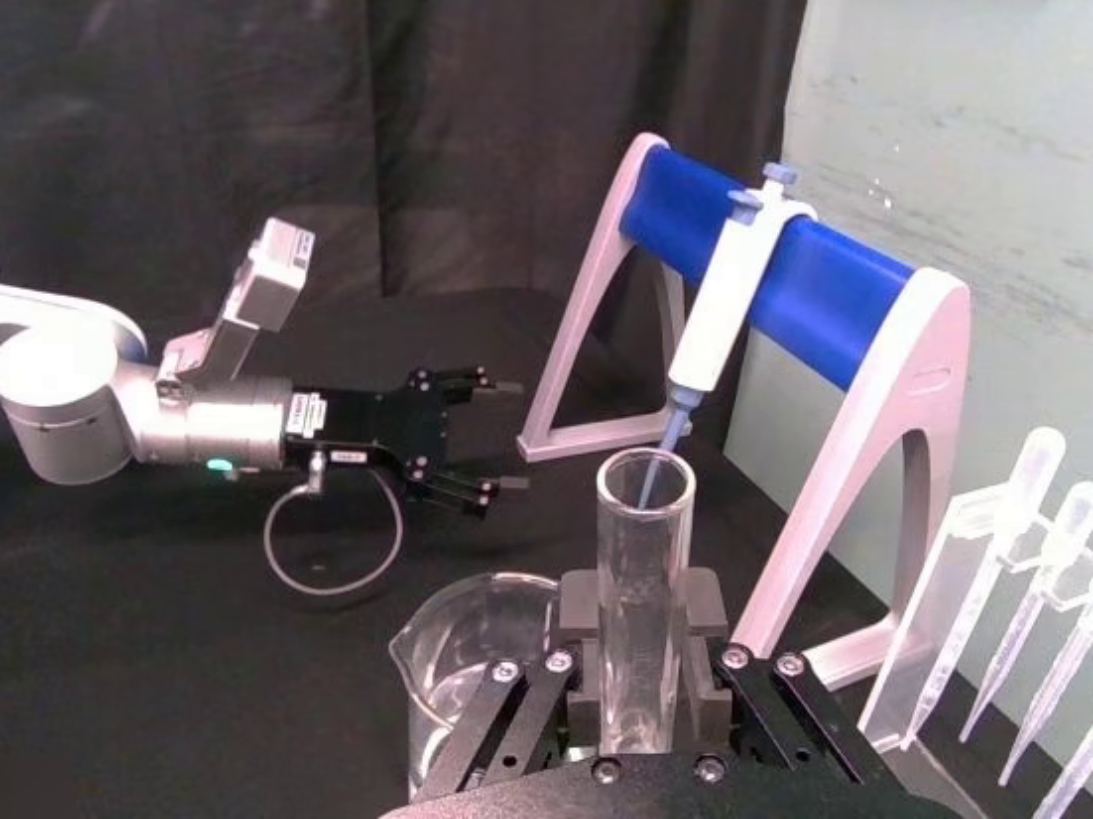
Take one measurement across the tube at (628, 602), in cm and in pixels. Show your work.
Real size ≈ 1.5 cm
Opposite edges: (598, 602), (683, 602)
Size in pixels = 683 - 598 = 85 px
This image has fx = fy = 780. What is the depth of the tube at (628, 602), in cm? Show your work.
Distance from the camera = focal length × real size / size in pixels = 780 × 1.5 / 85 = 13.8 cm
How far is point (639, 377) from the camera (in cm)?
81.2
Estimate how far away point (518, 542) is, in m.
0.573
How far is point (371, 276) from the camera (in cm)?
90.5
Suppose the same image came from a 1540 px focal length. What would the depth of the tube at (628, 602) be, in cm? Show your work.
Distance from the camera = focal length × real size / size in pixels = 1540 × 1.5 / 85 = 27.2 cm
